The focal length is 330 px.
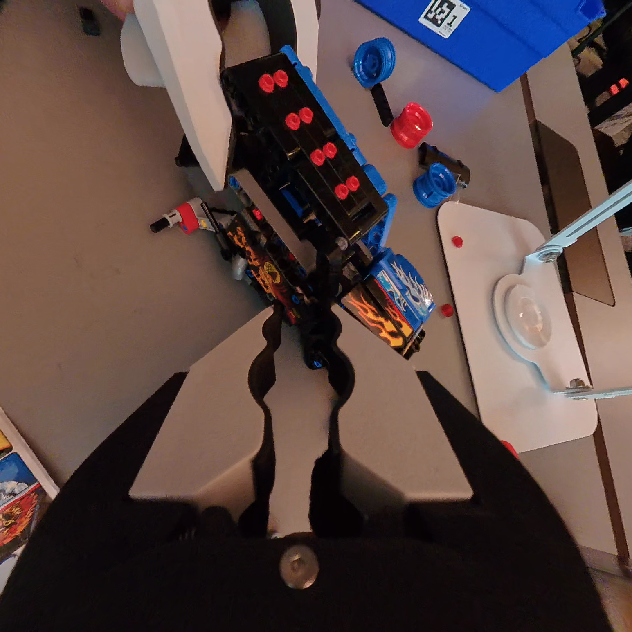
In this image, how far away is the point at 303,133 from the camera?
137 millimetres

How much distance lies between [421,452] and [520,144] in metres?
0.490

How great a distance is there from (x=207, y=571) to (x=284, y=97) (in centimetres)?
15.4

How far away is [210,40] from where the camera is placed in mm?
127

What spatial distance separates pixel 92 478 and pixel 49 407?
0.106m

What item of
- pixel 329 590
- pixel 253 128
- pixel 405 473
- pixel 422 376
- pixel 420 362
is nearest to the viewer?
pixel 329 590

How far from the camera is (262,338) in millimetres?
107

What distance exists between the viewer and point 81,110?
0.186 meters

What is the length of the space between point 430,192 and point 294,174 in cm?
19.8

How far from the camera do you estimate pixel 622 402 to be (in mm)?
366

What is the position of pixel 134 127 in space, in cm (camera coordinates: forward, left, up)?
(19.8, 10.7, 11.0)

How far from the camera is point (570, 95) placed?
1.866 ft

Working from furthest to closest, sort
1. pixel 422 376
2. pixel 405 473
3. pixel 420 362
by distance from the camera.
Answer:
pixel 420 362 > pixel 422 376 > pixel 405 473

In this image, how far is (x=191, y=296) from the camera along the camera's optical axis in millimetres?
183

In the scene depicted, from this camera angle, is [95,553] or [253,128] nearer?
[95,553]

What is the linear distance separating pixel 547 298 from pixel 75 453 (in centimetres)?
40.8

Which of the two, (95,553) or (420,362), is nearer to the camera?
(95,553)

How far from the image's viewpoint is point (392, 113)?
31.1 cm

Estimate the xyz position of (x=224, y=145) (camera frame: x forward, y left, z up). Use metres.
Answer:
(0.140, 0.038, 0.070)

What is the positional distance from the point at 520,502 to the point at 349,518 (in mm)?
143

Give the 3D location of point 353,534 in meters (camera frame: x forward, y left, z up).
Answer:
(0.176, -0.021, -0.122)

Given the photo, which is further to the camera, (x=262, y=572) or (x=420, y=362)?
(x=420, y=362)

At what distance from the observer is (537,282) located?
0.344m
